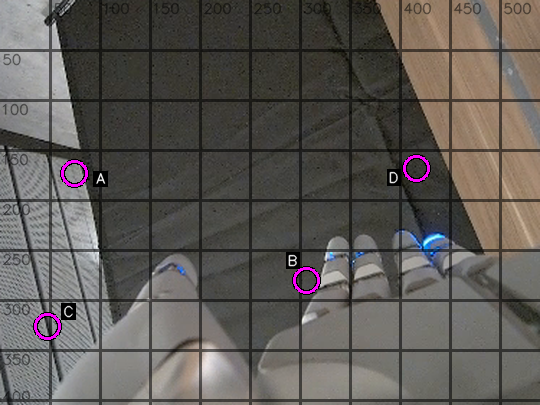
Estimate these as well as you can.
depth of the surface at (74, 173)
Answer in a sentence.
The depth is 180.4 centimeters.
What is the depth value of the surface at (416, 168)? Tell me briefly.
About 58.2 centimeters from the camera.
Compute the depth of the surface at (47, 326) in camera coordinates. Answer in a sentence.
I'd say 139.3 centimeters.
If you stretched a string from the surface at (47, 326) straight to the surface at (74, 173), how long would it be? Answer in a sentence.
The distance is about 76.7 centimeters.
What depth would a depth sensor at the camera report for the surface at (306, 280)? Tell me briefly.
About 65.9 centimeters.
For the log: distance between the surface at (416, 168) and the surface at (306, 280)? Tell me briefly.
Approximately 29.5 centimeters.
